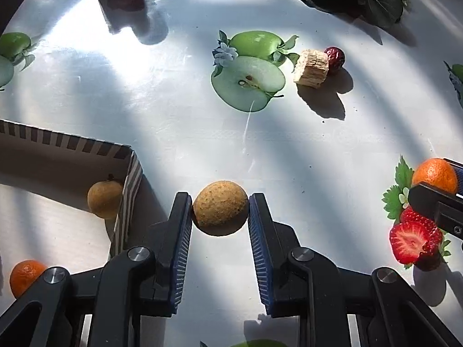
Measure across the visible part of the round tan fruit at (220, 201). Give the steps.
Real span ≈ 2.4 cm
Edge pixels: (220, 180), (220, 236)
Span in the image = 236 - 180 = 56 px
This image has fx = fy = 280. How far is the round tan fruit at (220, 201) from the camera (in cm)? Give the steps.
Depth = focal length × real span / span in the image = 280 × 2.4 / 56 = 12.0 cm
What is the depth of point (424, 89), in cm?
22.8
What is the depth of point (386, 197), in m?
0.182
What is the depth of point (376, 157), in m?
0.197
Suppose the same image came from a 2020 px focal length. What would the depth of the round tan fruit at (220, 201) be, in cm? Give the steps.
Depth = focal length × real span / span in the image = 2020 × 2.4 / 56 = 86.6 cm
